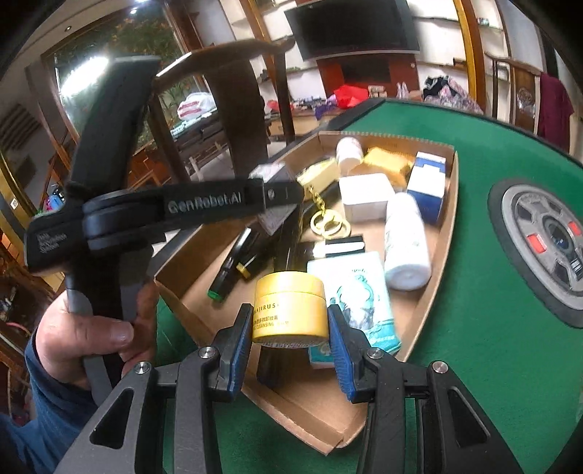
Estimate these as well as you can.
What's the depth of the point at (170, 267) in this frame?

about 19.6 centimetres

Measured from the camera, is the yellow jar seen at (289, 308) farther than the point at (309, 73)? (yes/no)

no

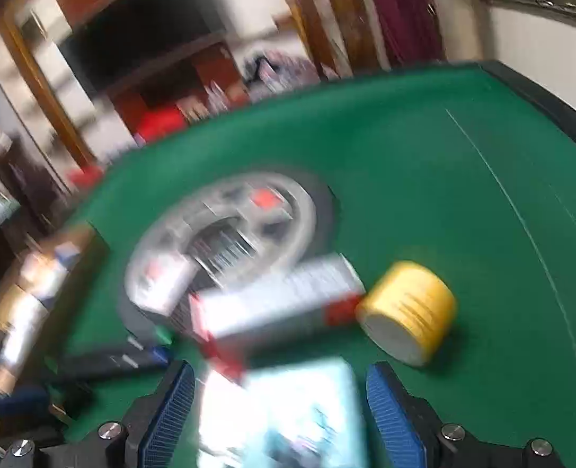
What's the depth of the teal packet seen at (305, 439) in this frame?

about 12.9 centimetres

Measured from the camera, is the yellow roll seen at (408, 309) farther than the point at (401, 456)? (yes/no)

yes

